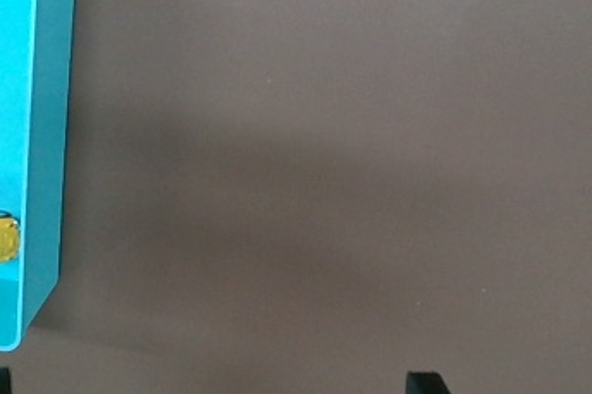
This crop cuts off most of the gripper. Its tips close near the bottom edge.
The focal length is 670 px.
[request] how far is the bin seen at (x=52, y=145) in front of gripper along the direction its pointing
[reply] 40.2 cm.
[request] Lateral offset, tool tip to the bin seen at (x=52, y=145)?
[reply] Left 16.0 cm.
[request] Teleop check: in the wrist view, should I jog up or down to line up with the bin seen at (x=52, y=145), and how far?
[reply] Up 1.7 cm.
